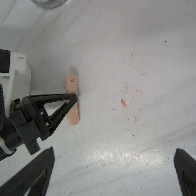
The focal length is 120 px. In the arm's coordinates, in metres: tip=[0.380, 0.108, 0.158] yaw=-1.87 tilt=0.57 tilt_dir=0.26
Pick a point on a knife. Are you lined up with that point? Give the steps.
Knife: at (73, 115)
Spot straight below the gripper: (139, 115)
Gap right in the image ≈ -0.137 m
Gap up in the image ≈ -0.009 m
Image right, in the arm's axes = (cos(yaw), sin(yaw)) = (cos(-1.87), sin(-1.87)) = (-0.295, -0.956)
Image up, in the arm's axes = (-sin(yaw), cos(yaw)) = (0.956, -0.295)
Move = gap right × image right + gap up × image up = -0.137 × (-0.295, -0.956) + (-0.009) × (0.956, -0.295) = (0.032, 0.134) m
Goal = tip + move = (0.380, 0.108) + (0.032, 0.134) = (0.412, 0.242) m
Distance to move = √(0.032² + 0.134²) = 0.138 m
Lined up (within 0.02 m)? 0.138 ≥ 0.02, so no
